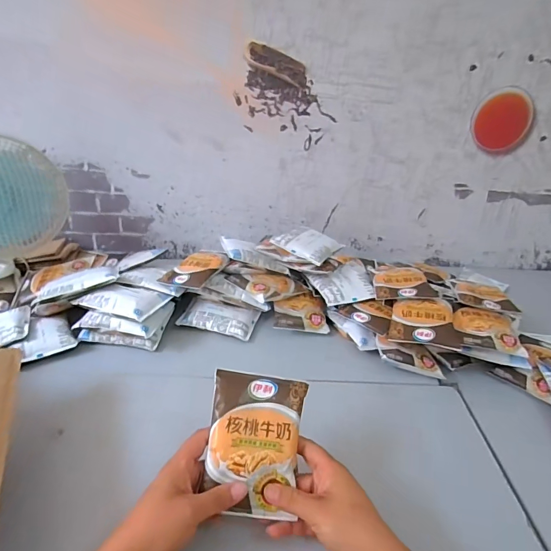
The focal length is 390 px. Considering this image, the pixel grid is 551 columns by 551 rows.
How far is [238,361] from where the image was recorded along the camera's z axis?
0.648 m

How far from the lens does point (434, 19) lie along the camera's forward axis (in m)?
0.704

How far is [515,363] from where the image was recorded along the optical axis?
0.594 metres

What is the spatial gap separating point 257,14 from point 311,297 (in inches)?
20.18

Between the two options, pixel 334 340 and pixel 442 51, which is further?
pixel 442 51

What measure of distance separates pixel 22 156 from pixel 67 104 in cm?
18.5

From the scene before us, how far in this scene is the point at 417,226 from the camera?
0.915m

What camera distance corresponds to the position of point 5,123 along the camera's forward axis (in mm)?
790

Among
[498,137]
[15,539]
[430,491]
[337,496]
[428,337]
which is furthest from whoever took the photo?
[498,137]

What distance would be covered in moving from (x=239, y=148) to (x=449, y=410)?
61.5cm

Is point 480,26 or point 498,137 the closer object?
point 480,26

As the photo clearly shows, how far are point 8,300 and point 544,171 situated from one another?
110.6 cm

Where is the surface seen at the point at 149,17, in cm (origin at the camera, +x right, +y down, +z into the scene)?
(-22.4, -45.9, 70.1)

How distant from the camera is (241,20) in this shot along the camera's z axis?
70.2 cm

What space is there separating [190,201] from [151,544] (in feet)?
2.225

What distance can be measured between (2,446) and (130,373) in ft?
0.789

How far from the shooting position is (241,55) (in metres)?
0.732

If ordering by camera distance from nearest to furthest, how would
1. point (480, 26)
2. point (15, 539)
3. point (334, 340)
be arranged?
point (15, 539)
point (334, 340)
point (480, 26)

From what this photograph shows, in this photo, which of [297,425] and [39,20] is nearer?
[297,425]

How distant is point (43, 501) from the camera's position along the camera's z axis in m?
0.429

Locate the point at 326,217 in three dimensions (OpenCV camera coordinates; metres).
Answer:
(0.117, -0.133, 0.897)

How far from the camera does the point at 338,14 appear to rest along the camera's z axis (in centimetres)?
70.2

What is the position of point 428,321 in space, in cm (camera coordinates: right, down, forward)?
(23.3, 7.1, 59.9)
